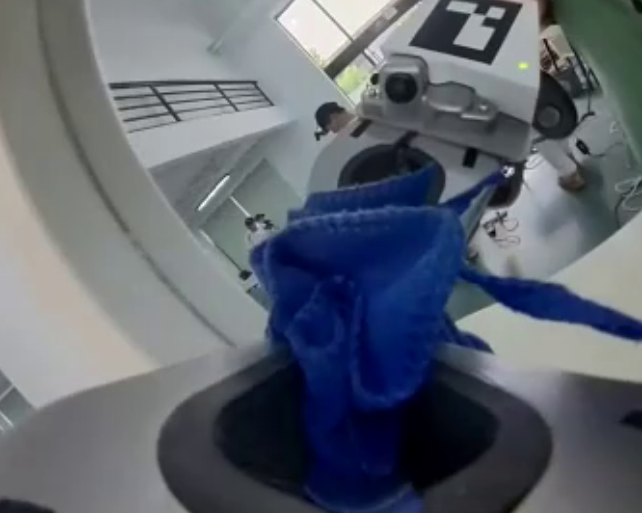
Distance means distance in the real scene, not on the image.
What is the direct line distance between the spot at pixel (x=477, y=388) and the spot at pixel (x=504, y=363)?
1.4 centimeters
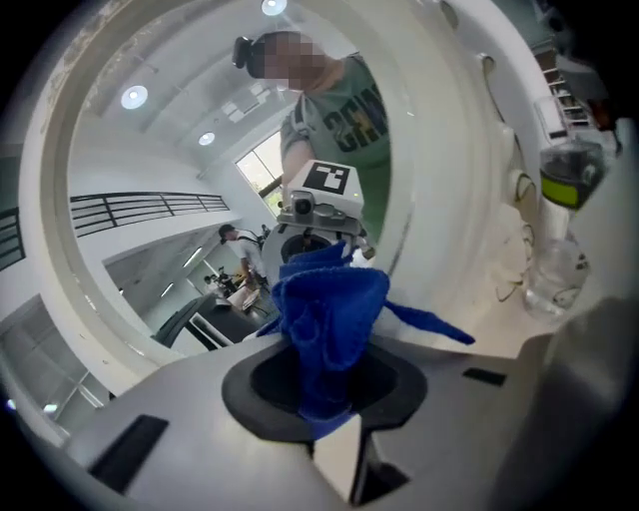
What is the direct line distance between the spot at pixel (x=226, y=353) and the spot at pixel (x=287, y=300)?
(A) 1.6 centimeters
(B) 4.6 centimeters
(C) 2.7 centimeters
(B) 4.6 centimeters
